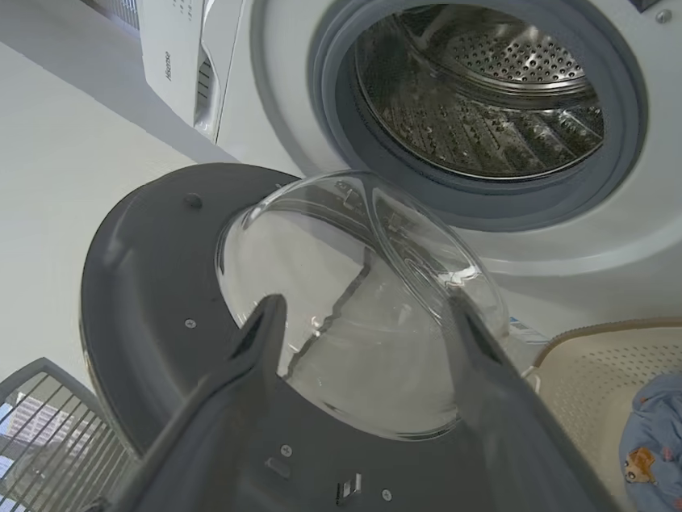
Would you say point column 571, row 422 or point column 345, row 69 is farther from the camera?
point column 571, row 422

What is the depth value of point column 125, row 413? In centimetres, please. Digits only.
21.4

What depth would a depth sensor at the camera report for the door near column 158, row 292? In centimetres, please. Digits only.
25.8

